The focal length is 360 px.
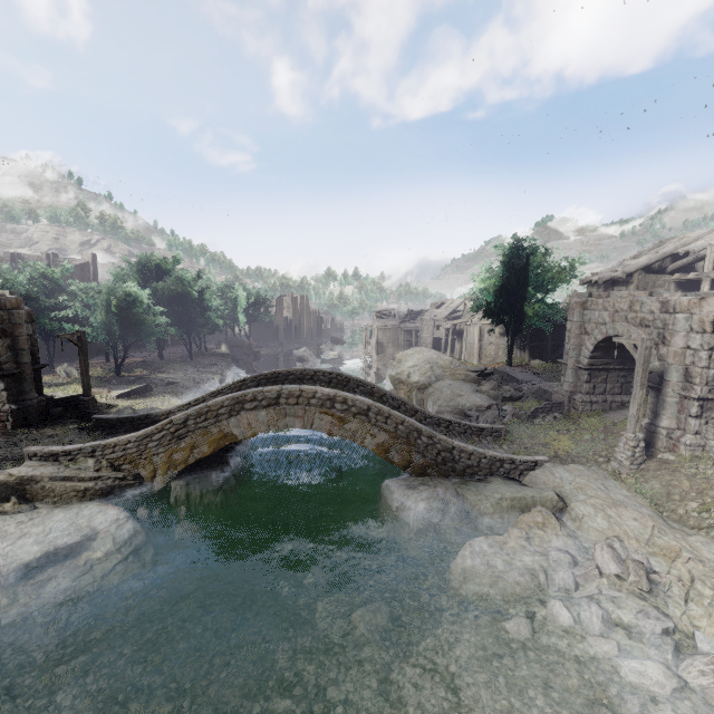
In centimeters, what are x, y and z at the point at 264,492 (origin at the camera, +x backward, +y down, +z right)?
(-1570, 596, -405)

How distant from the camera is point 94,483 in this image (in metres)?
12.4

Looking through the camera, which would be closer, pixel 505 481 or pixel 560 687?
pixel 560 687

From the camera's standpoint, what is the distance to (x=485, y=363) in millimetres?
43500

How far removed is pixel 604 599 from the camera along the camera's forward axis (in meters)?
8.60

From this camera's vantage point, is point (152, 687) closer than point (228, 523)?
Yes

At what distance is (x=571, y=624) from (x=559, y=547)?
2.18 metres

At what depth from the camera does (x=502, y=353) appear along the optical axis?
142 feet

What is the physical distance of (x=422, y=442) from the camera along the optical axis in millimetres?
14133

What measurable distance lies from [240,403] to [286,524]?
4.88m

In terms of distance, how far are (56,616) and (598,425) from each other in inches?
808

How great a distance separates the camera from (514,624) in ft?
28.0

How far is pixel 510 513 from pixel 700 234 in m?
24.8

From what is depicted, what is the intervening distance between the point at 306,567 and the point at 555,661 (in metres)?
6.83

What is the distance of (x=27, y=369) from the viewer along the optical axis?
17.5 metres

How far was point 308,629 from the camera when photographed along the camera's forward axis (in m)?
9.00

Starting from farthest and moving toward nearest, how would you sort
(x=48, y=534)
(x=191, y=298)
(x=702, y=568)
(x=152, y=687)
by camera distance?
(x=191, y=298), (x=48, y=534), (x=702, y=568), (x=152, y=687)

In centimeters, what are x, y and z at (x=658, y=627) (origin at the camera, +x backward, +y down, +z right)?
(-777, 588, 656)

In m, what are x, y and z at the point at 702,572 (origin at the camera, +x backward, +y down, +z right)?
(-8.56, 5.18, 8.28)

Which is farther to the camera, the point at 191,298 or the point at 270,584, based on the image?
the point at 191,298

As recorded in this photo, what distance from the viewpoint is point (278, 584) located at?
34.6 ft

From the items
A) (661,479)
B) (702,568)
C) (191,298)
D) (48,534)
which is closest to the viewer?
(702,568)

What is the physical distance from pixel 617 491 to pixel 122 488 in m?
17.6
